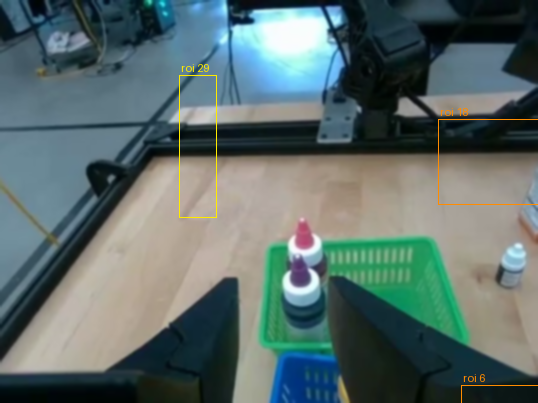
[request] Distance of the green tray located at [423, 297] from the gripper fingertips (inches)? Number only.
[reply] 11.3
